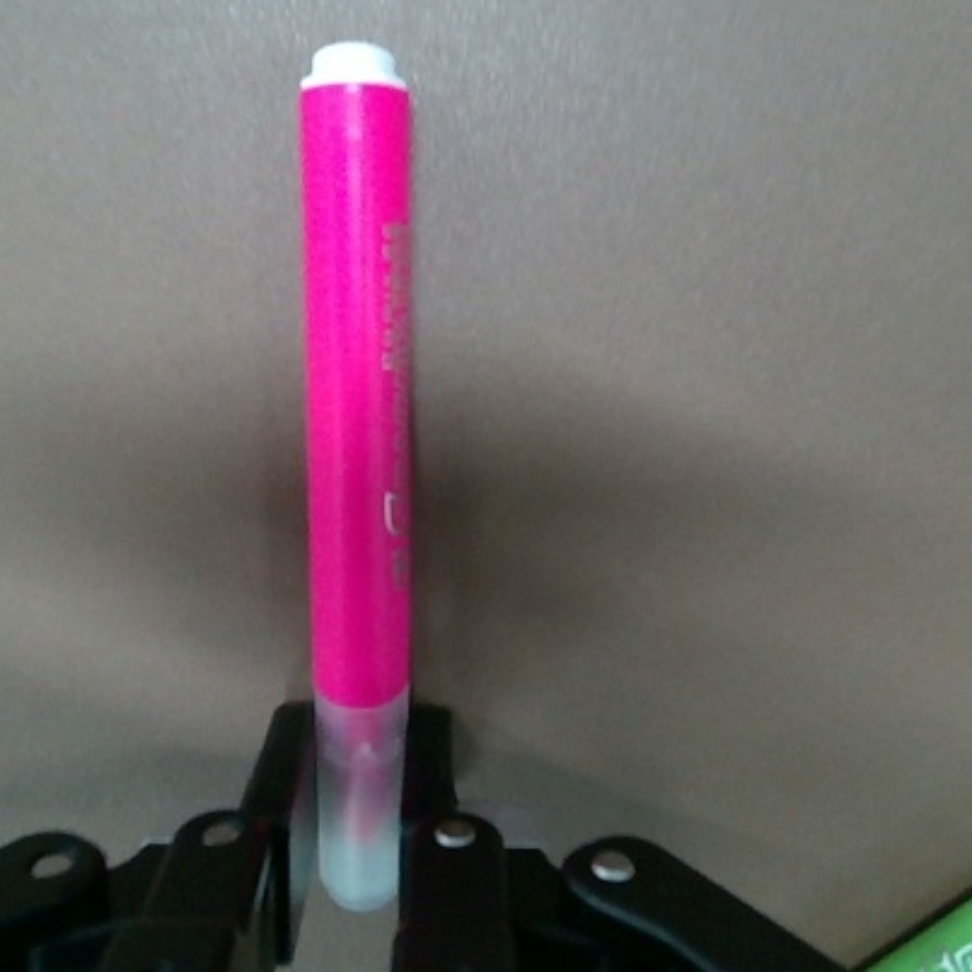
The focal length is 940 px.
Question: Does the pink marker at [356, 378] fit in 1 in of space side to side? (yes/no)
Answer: Yes

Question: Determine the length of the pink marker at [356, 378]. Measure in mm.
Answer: 129

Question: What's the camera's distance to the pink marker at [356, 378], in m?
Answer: 0.13

